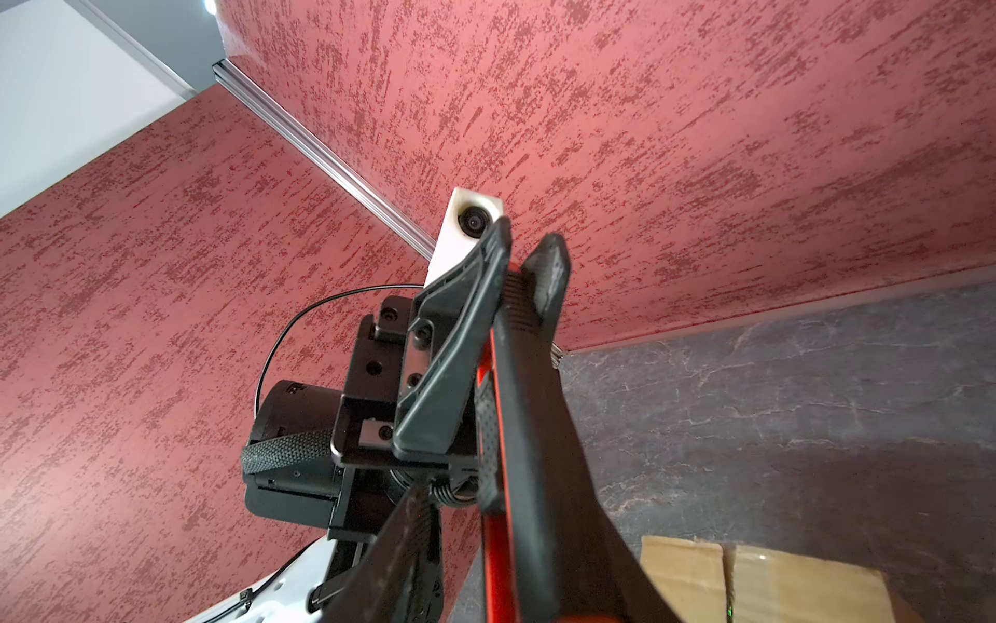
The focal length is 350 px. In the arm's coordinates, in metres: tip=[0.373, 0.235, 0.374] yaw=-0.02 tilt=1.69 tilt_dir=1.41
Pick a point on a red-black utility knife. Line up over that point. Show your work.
Red-black utility knife: at (486, 426)
Spot straight below the gripper: below the picture
Offset right in the picture ≈ 0.016 m
Offset up in the picture ≈ 0.002 m
Picture right, in the arm's axes = (cos(yaw), sin(yaw)) = (cos(-0.02), sin(-0.02)) = (1.000, -0.020)
Picture up, in the arm's axes = (-sin(yaw), cos(yaw)) = (0.020, 1.000)
Move = offset right × picture right + offset up × picture up = 0.016 × (1.000, -0.020) + 0.002 × (0.020, 1.000) = (0.016, 0.002) m
New position = tip + move = (0.373, 0.235) + (0.016, 0.002) = (0.389, 0.237) m
Length of the move = √(0.016² + 0.002²) = 0.016 m
Already lined up (within 0.02 m)? 0.016 < 0.02, so yes
